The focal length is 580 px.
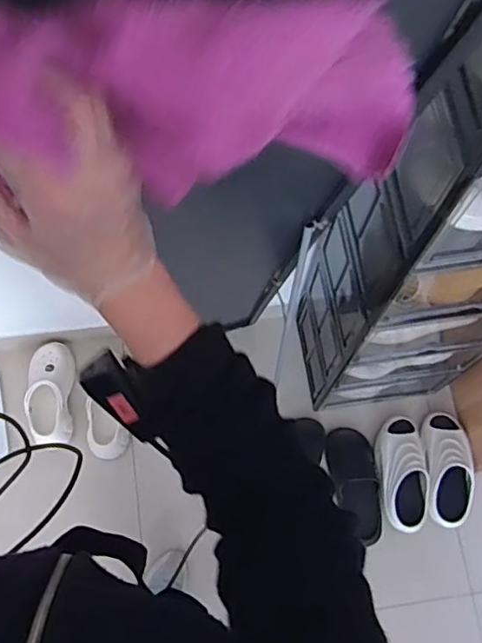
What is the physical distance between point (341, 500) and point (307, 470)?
104.3 centimetres

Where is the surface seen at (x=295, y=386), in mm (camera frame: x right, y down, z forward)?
(134, 169, 1444)

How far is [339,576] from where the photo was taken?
35.2cm

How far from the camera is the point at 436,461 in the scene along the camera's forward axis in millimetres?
1323

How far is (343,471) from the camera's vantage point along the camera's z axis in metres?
1.377

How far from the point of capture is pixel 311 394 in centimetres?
142.4

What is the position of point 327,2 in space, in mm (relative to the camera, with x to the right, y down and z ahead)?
(40, -146, 289)

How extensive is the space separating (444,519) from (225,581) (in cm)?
110.0

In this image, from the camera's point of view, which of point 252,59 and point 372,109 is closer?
point 252,59

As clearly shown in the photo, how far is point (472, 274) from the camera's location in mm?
923

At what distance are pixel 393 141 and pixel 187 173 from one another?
0.124 meters

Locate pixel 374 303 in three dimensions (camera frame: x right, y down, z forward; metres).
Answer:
(0.205, -0.022, 0.913)

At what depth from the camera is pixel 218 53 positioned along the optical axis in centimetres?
28.6

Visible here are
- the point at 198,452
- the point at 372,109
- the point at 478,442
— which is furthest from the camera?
the point at 478,442

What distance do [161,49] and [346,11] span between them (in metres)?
0.090

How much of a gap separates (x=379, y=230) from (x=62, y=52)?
663 mm

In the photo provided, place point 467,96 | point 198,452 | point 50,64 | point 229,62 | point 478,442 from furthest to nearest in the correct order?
point 478,442 > point 467,96 > point 198,452 > point 229,62 > point 50,64

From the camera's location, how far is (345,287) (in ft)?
3.524

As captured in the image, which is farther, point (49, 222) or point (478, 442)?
point (478, 442)

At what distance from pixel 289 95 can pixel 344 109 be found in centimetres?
5.4

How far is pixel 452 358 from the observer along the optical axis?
1.336m

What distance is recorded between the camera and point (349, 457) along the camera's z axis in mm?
1380

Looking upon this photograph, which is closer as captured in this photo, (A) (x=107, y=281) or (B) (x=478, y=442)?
(A) (x=107, y=281)
